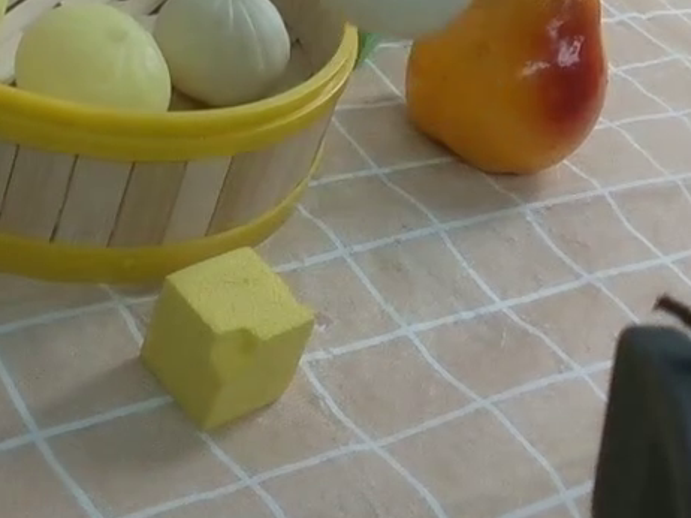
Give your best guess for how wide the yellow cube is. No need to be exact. 5 cm
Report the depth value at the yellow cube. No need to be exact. 39 cm
